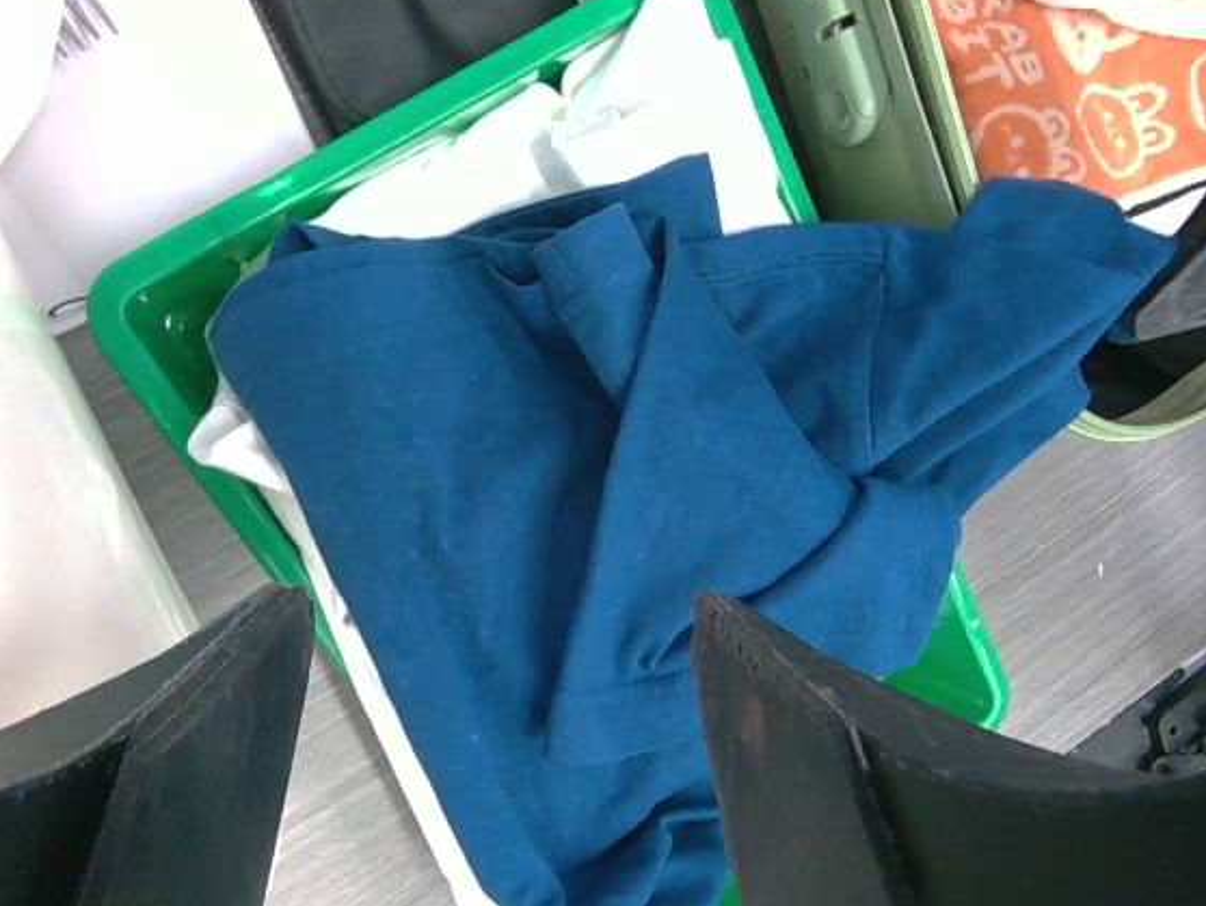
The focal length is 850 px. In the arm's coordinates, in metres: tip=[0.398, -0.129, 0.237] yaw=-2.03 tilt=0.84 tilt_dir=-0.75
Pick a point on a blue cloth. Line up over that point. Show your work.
Blue cloth: pixel (563, 418)
Going straight down, the gripper lands at: (389, 530)
Gap right in the picture: about 0.065 m
Gap up in the picture: about 0.035 m
Picture right, in the arm's axes = (cos(yaw), sin(yaw)) = (cos(-2.03), sin(-2.03)) = (-0.443, -0.896)
Picture up, in the arm's axes = (-sin(yaw), cos(yaw)) = (0.896, -0.443)
Move = gap right * picture right + gap up * picture up = 0.065 * (-0.443, -0.896) + 0.035 * (0.896, -0.443) = (0.003, -0.074) m
Goal = tip + move = (0.398, -0.129) + (0.003, -0.074) = (0.401, -0.203) m
Length of the move = sqrt(0.003^2 + (-0.074)^2) = 0.074 m
Lined up before the move (within 0.02 m)? 0.074 >= 0.02, so no
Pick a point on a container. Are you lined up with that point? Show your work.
Container: pixel (154, 299)
Going straight down, the gripper lands at: (389, 530)
Gap right in the picture: about -0.067 m
Gap up in the picture: about 0.072 m
Picture right, in the arm's axes = (cos(yaw), sin(yaw)) = (cos(-2.03), sin(-2.03)) = (-0.443, -0.896)
Picture up, in the arm's axes = (-sin(yaw), cos(yaw)) = (0.896, -0.443)
Move = gap right * picture right + gap up * picture up = -0.067 * (-0.443, -0.896) + 0.072 * (0.896, -0.443) = (0.094, 0.028) m
Goal = tip + move = (0.398, -0.129) + (0.094, 0.028) = (0.492, -0.101) m
Length of the move = sqrt(0.094^2 + 0.028^2) = 0.098 m
Lined up (within 0.02 m)? 0.098 >= 0.02, so no
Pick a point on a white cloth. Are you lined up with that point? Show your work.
White cloth: pixel (658, 94)
Going straight down, the gripper lands at: (389, 530)
Gap right in the picture: about 0.101 m
Gap up in the picture: about 0.148 m
Picture right, in the arm's axes = (cos(yaw), sin(yaw)) = (cos(-2.03), sin(-2.03)) = (-0.443, -0.896)
Picture up, in the arm's axes = (-sin(yaw), cos(yaw)) = (0.896, -0.443)
Move = gap right * picture right + gap up * picture up = 0.101 * (-0.443, -0.896) + 0.148 * (0.896, -0.443) = (0.088, -0.156) m
Goal = tip + move = (0.398, -0.129) + (0.088, -0.156) = (0.486, -0.285) m
Length of the move = sqrt(0.088^2 + (-0.156)^2) = 0.179 m
Lined up (within 0.02 m)? 0.179 >= 0.02, so no
